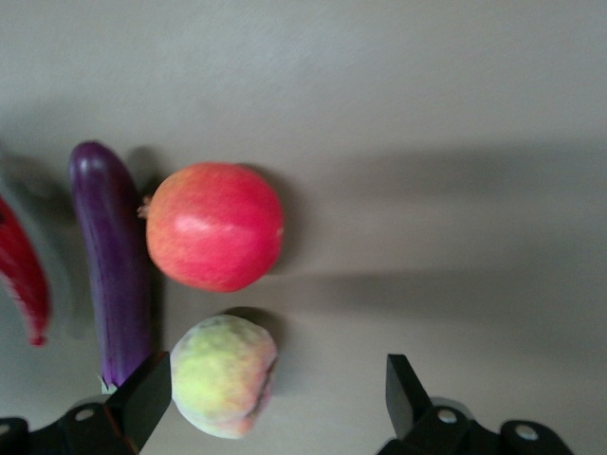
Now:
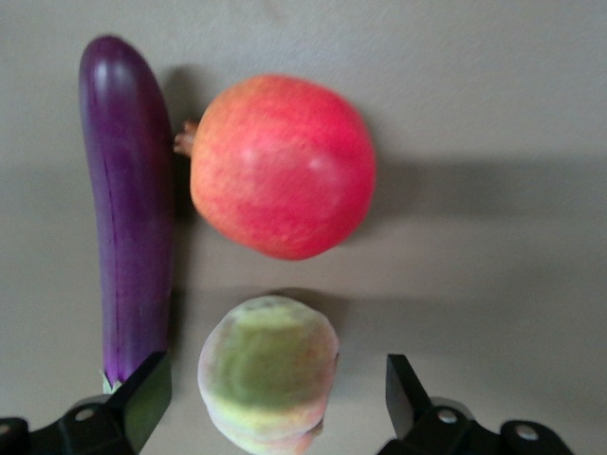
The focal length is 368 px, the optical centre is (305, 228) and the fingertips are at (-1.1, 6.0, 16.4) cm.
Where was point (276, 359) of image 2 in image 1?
[218, 364]
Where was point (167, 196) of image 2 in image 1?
[138, 245]
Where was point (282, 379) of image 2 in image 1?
[221, 378]
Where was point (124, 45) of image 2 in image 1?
[99, 146]
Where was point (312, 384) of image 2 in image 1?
[245, 381]
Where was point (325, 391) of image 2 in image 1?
[257, 386]
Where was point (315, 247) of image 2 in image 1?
[237, 284]
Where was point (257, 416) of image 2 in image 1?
[204, 405]
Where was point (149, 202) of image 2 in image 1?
[125, 252]
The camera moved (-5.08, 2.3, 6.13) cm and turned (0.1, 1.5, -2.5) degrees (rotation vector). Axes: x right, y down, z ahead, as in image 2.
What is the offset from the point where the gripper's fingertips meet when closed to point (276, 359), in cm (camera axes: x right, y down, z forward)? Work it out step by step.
In image 1: (218, 364)
Lens distortion: small
With the camera's turn undone = (218, 364) rotated by (-0.1, -1.5, 2.5) degrees = (202, 361)
Disparity in x = 202 − 276 = -74 px
Pixels from centre = 202 − 305 = -103 px
Depth = (focal length × move right − pixels from centre × move ahead) ÷ disparity = (368 × (-5.08) − (-103) × 6.13) ÷ (-74) = (-1869.44 − (-631.39)) ÷ (-74) = -1238.05 ÷ (-74) = 16.7 cm
Right of the camera = (x − centre x) × depth ÷ focal length = (276 − 305) × 16.7 ÷ 368 = -1.3 cm
Down from the camera = (y − centre y) × depth ÷ focal length = (359 − 228) × 16.7 ÷ 368 = 5.9 cm
Offset = (right, down, depth) − fingertips = (-1.3, 5.9, 16.7) − (-1.1, 6.0, 16.4) = (-0.2, -0.1, 0.3) cm
Would closing now pinch that exact spot? yes
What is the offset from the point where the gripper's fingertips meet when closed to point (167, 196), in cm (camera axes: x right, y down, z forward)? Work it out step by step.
In image 1: (138, 245)
Lens distortion: small
With the camera's turn undone = (138, 245) rotated by (-0.1, -1.5, 2.5) degrees = (126, 238)
Disparity in y = 238 − 196 = 42 px
Pixels from centre = 238 − 228 = 10 px
Depth = (focal length × move down − pixels from centre × move ahead) ÷ disparity = (368 × 2.3 − 10 × 6.13) ÷ 42 = (846.4 − 61.3) ÷ 42 = 785.1 ÷ 42 = 18.7 cm
Right of the camera = (x − centre x) × depth ÷ focal length = (167 − 305) × 18.7 ÷ 368 = -7.0 cm
Down from the camera = (y − centre y) × depth ÷ focal length = (196 − 228) × 18.7 ÷ 368 = -1.6 cm
Offset = (right, down, depth) − fingertips = (-7.0, -1.6, 18.7) − (-1.1, 6.0, 16.4) = (-5.9, -7.6, 2.3) cm
Would closing now pinch that exact spot? no
